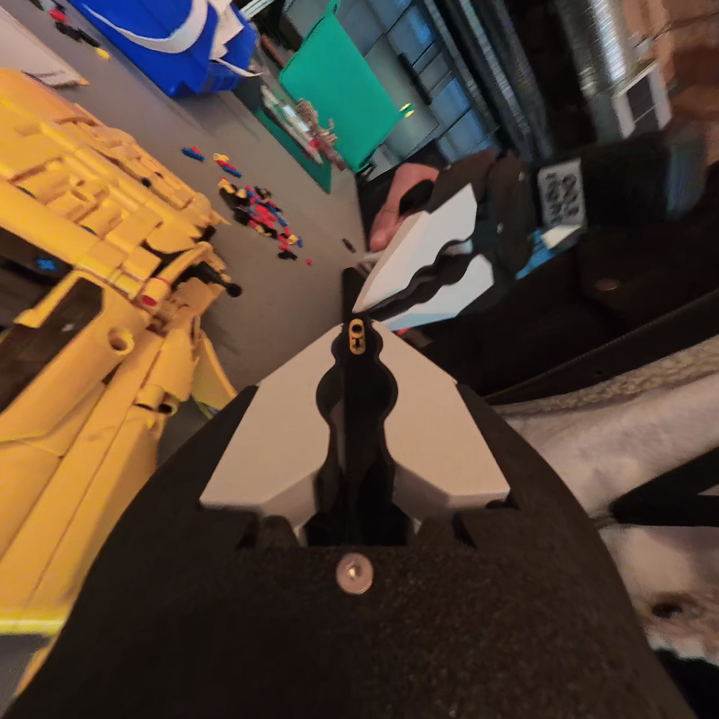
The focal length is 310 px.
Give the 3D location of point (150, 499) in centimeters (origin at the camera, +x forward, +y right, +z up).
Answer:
(6.5, -4.2, -2.8)

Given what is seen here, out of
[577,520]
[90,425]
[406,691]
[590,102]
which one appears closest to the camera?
[406,691]

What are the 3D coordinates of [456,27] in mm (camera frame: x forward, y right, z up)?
(4604, 1458, 4986)

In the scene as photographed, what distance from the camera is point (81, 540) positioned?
76mm

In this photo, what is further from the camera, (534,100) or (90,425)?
(534,100)

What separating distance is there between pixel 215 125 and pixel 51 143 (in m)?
0.399

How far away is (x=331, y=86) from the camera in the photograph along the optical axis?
1.090 meters

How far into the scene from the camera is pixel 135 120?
0.277 m

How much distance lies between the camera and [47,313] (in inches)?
3.26

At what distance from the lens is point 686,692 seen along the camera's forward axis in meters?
0.140

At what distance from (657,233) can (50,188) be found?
14.96 inches

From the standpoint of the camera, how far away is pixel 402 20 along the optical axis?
188.05 inches

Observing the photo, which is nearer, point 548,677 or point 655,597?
point 548,677

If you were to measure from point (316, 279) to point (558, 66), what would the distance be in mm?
5599

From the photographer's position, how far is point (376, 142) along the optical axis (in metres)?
1.200

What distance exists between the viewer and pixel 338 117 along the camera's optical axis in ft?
3.738

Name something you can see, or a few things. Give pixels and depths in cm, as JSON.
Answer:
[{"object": "grey counter", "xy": [271, 304], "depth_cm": 28.0}]

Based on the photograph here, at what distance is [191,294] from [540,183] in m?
0.224
